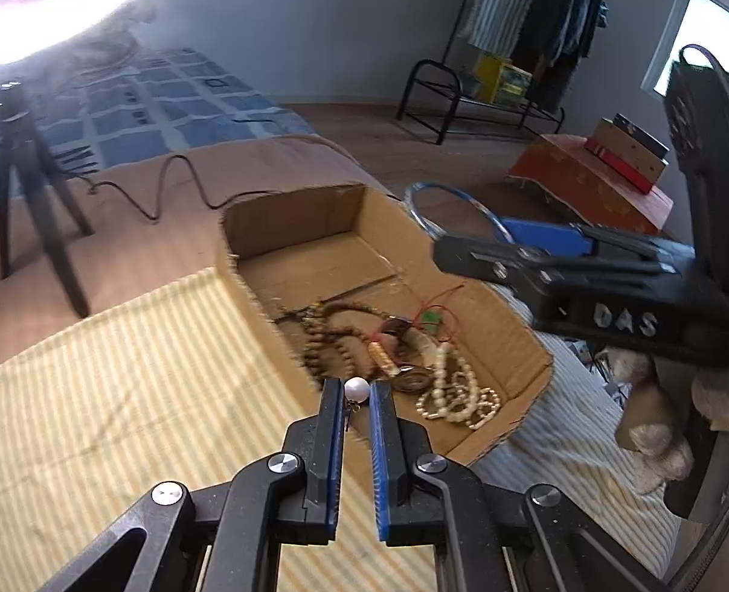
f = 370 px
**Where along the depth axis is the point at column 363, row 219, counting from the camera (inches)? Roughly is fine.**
15in

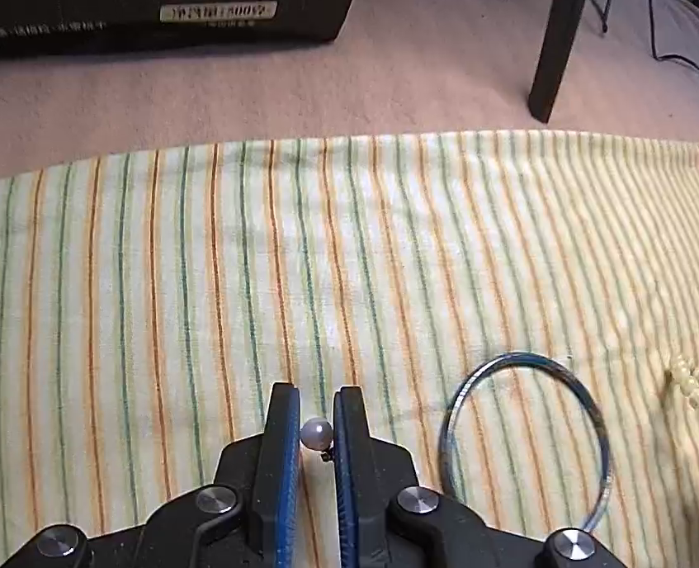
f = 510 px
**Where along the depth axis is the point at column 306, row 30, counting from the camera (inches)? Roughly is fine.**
8in

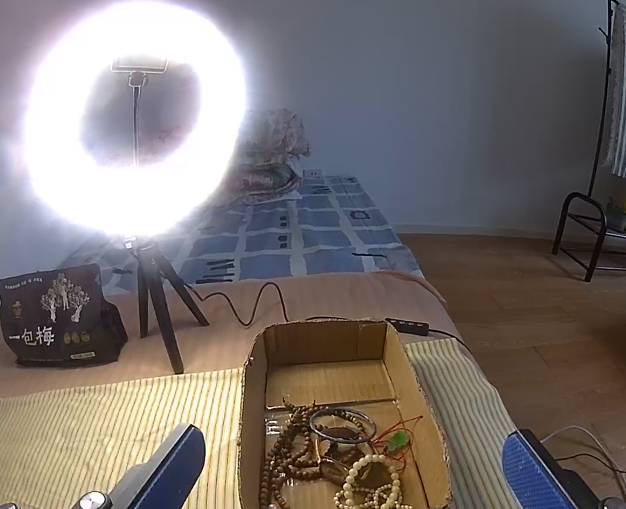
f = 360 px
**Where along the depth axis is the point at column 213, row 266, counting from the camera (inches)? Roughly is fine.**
31in

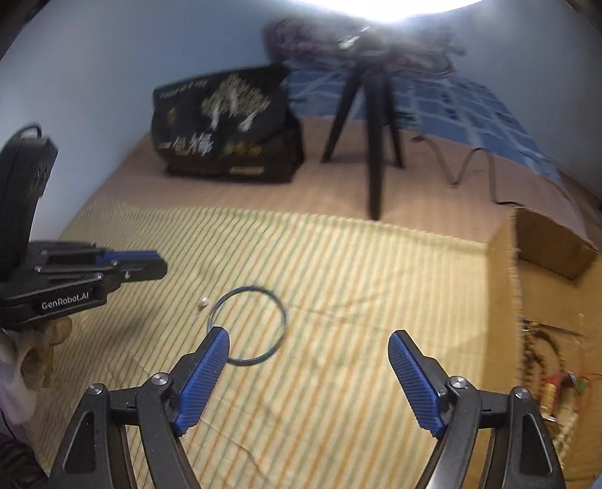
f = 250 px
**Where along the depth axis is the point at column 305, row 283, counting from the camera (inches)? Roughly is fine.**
8in

